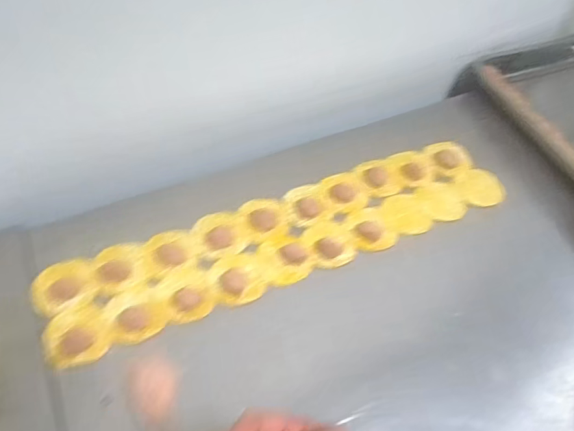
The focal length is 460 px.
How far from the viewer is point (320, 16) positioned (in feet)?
3.16

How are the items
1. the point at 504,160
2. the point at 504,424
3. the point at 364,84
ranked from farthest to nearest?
the point at 364,84, the point at 504,160, the point at 504,424

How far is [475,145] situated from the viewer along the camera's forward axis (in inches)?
37.48

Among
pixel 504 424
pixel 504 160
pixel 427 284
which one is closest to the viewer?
pixel 504 424

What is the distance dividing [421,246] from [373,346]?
17.0cm

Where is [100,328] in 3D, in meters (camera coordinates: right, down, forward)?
(-0.246, 0.148, 0.606)

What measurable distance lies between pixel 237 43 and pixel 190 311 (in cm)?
61.9

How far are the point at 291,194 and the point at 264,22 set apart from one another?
42.6 cm

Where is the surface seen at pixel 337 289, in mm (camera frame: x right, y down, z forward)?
(74, 107, 671)

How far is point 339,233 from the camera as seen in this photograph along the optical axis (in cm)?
70.7

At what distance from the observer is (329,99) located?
1.03m

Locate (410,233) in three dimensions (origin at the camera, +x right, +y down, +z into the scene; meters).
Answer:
(0.191, 0.028, 0.714)

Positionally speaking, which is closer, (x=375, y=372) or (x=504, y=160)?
(x=375, y=372)

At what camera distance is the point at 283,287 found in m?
0.66

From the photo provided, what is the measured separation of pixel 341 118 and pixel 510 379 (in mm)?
647

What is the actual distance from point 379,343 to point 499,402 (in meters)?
0.17

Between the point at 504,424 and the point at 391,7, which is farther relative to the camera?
the point at 391,7

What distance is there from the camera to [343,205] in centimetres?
74.2

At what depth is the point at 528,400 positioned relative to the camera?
587 millimetres

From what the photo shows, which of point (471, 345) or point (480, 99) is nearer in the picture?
point (471, 345)

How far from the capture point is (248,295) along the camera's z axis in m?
0.65

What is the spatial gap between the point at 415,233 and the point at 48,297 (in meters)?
0.54

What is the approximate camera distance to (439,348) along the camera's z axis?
63.5cm
